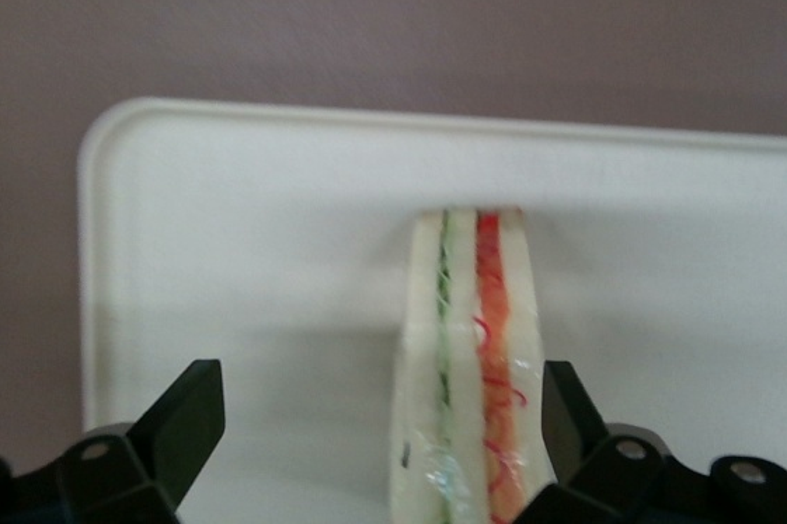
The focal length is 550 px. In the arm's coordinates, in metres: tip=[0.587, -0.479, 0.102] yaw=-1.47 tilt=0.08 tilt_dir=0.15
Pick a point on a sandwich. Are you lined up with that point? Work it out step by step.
Sandwich: at (469, 371)
Where the gripper would land: (392, 341)
Error right in the image: about 0.026 m
Error up in the image: about -0.005 m
Image right, in the arm's axes = (cos(yaw), sin(yaw)) = (cos(-1.47), sin(-1.47)) = (0.101, -0.995)
Image up, in the arm's axes = (-sin(yaw), cos(yaw)) = (0.995, 0.101)
Move = error right * image right + error up * image up = 0.026 * (0.101, -0.995) + (-0.005) * (0.995, 0.101) = (-0.002, -0.026) m
Goal = tip + move = (0.587, -0.479) + (-0.002, -0.026) = (0.585, -0.505) m
Length of the move = sqrt((-0.002)^2 + (-0.026)^2) = 0.026 m
Lined up (within 0.02 m)? 0.026 >= 0.02, so no
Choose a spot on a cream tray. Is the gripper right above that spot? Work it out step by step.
Cream tray: at (227, 244)
Where the gripper would land: (392, 341)
Error right in the image: about -0.079 m
Error up in the image: about 0.023 m
Image right, in the arm's axes = (cos(yaw), sin(yaw)) = (cos(-1.47), sin(-1.47)) = (0.101, -0.995)
Image up, in the arm's axes = (-sin(yaw), cos(yaw)) = (0.995, 0.101)
Move = error right * image right + error up * image up = -0.079 * (0.101, -0.995) + 0.023 * (0.995, 0.101) = (0.015, 0.081) m
Goal = tip + move = (0.587, -0.479) + (0.015, 0.081) = (0.602, -0.398) m
Length of the move = sqrt(0.015^2 + 0.081^2) = 0.082 m
Lined up (within 0.02 m)? 0.082 >= 0.02, so no
